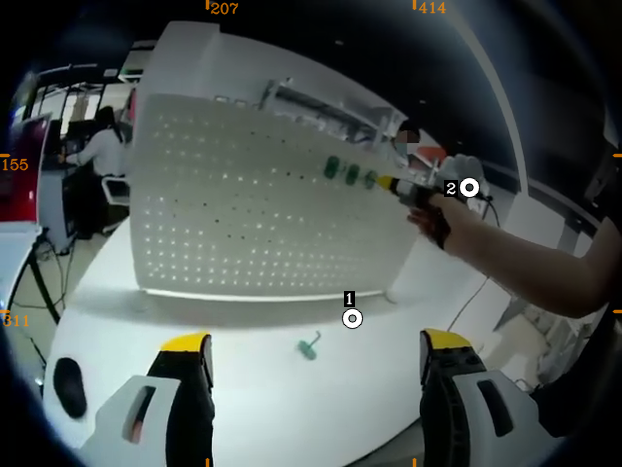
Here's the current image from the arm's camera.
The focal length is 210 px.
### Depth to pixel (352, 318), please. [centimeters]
about 48.8 cm

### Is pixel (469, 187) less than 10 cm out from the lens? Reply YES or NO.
NO

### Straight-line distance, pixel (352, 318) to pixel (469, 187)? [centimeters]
about 39.8 cm

